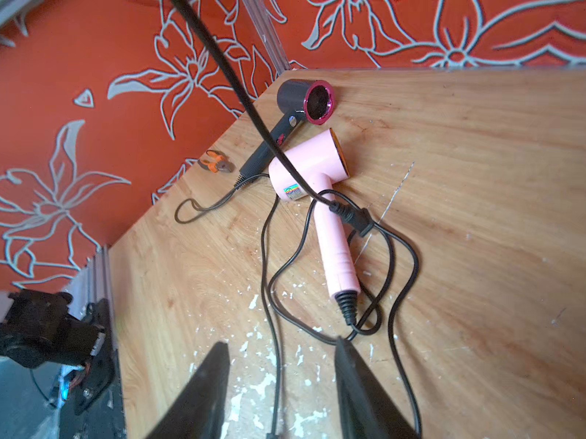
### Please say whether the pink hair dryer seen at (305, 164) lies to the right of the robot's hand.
Yes

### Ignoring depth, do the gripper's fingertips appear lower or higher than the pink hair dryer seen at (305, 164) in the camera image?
Lower

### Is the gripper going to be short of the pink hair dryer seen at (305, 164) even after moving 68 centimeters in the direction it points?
No

